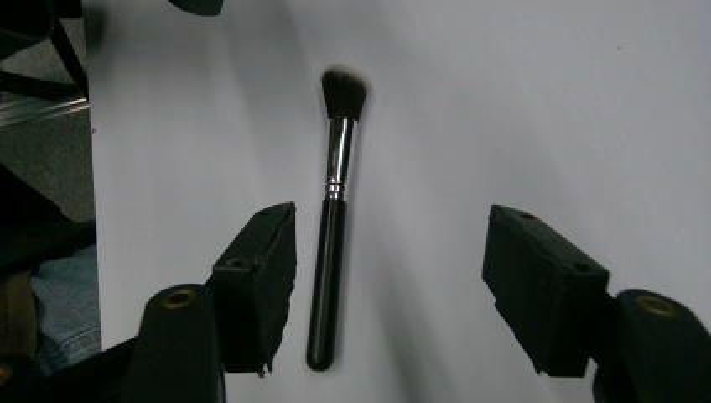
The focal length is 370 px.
* **the brush near (334, 209) depth value:** 7.2 inches
* **pixel (20, 113) z-depth:** 41.9 inches
* **depth at pixel (307, 96):** 8.5 inches
